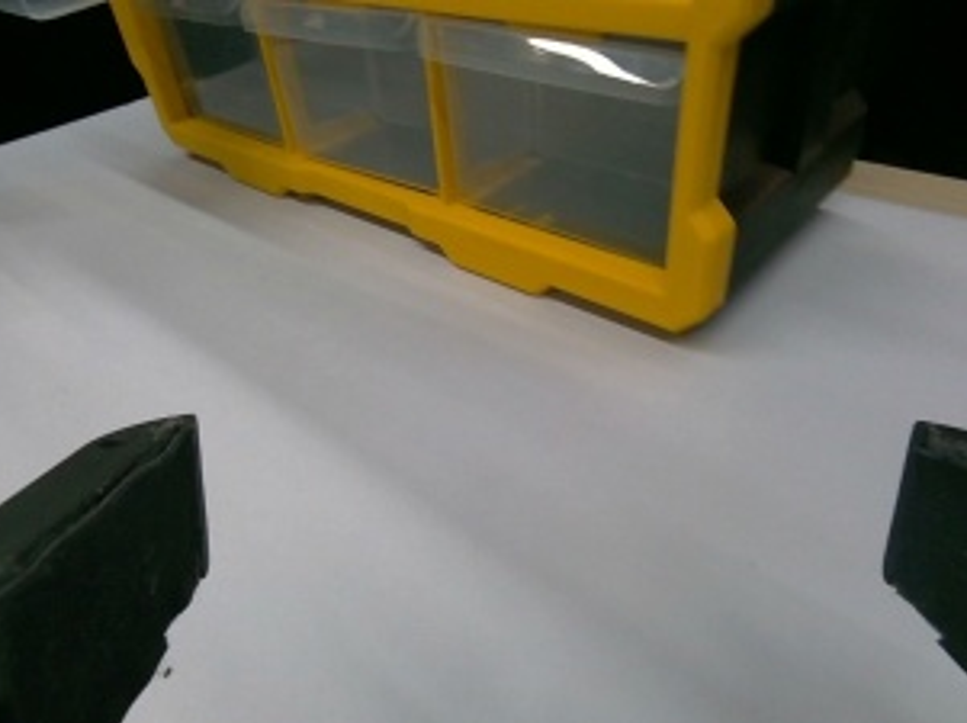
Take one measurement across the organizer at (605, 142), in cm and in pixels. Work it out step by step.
Actual span ~ 34.3 cm
Edges: (223, 165), (846, 165)
Apparent span = 846 - 223 = 623 px
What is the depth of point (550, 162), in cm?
27.9
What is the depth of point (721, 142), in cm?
22.6
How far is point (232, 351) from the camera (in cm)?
29.3
